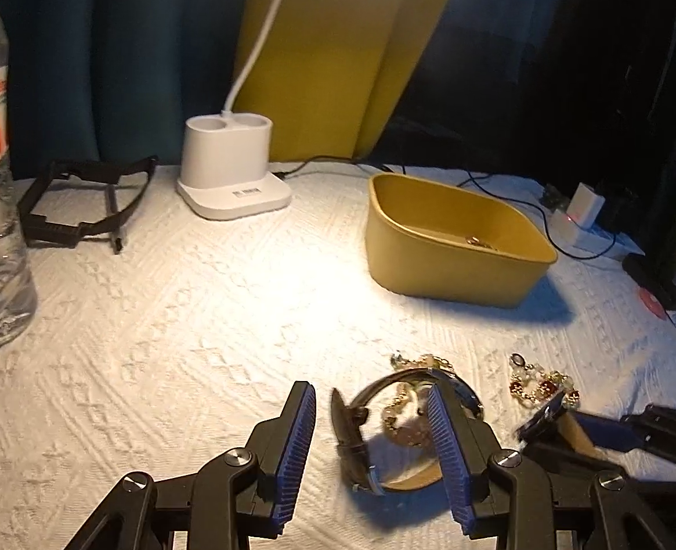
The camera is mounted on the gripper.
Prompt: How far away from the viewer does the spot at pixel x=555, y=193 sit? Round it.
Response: 53 cm.

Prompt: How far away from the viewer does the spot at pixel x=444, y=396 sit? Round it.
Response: 10 cm.

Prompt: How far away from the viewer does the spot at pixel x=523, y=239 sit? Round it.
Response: 31 cm.

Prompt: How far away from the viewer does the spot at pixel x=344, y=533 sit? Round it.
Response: 12 cm.

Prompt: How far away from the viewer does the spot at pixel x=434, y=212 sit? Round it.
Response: 34 cm.

